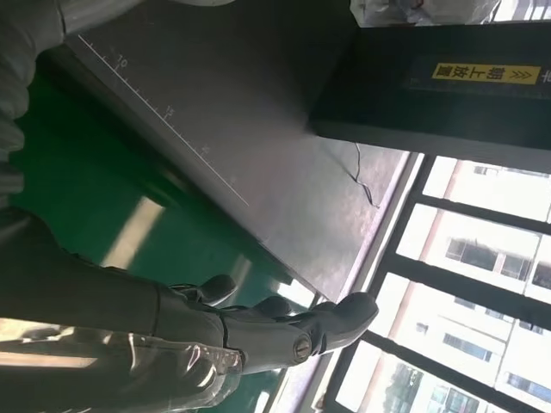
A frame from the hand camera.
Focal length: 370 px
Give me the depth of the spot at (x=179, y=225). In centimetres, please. About 41.1 centimetres
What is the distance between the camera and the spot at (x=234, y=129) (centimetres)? About 33.6 centimetres
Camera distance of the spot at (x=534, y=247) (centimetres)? About 268.6 centimetres
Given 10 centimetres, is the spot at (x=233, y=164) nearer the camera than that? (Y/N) N
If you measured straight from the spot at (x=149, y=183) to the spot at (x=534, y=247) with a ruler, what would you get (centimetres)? About 309.5 centimetres
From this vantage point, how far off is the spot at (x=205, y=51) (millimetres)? About 291 millimetres
